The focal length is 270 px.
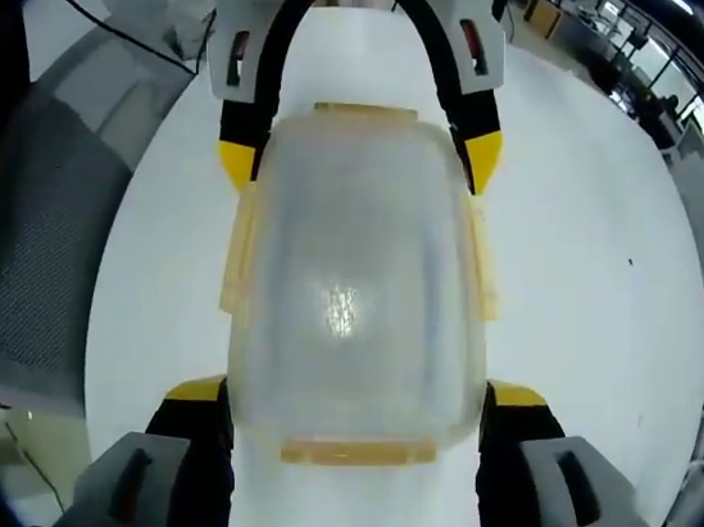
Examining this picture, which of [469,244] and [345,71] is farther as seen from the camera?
[345,71]

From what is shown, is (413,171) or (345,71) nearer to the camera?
(413,171)

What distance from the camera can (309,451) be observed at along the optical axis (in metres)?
0.09

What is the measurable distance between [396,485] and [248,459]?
103mm

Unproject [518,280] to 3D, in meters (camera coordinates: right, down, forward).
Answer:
(0.135, 0.013, 0.191)

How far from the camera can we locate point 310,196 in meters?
0.13

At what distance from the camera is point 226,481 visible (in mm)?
58

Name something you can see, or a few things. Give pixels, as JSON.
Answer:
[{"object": "chair", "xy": [45, 234]}]

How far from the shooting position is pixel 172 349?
6.27 inches

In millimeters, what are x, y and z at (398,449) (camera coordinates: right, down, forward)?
(19, 78, 93)

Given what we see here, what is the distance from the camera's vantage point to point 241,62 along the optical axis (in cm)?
8.3

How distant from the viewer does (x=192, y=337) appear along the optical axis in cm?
16.4

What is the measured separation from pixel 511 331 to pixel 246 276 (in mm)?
185

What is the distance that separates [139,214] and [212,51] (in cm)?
18.6

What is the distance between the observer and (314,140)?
14.1cm

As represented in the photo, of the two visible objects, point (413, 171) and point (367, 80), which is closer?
point (413, 171)

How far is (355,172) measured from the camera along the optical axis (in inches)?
5.35
